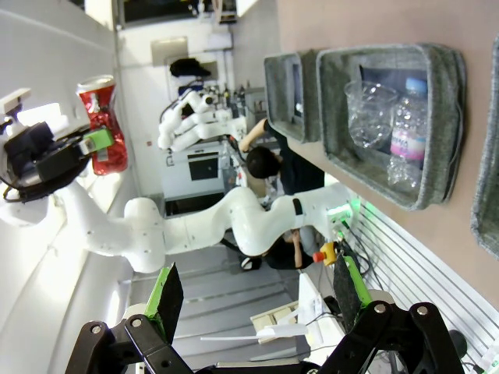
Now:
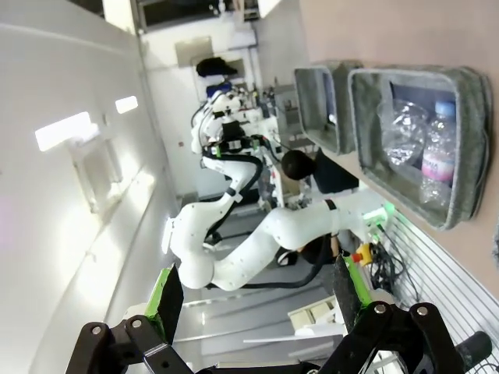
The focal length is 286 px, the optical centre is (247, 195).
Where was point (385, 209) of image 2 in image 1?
[350, 206]
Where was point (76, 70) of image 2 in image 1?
[51, 60]
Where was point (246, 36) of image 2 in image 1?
[223, 38]
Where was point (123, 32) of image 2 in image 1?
[101, 26]
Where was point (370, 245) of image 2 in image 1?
[335, 243]
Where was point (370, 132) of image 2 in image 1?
[337, 116]
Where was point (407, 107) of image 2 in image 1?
[376, 88]
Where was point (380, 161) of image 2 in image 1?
[346, 148]
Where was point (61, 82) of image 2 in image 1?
[34, 70]
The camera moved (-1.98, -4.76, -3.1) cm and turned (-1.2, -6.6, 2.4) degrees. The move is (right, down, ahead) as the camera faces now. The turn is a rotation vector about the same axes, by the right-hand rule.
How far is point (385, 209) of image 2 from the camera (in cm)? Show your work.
Match in image 1: (350, 206)
Lens distortion: too large to triangulate
Estimated depth: about 87.2 cm
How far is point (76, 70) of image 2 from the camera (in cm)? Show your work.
Match in image 1: (51, 60)
Lens distortion: too large to triangulate
Estimated depth: about 257.9 cm
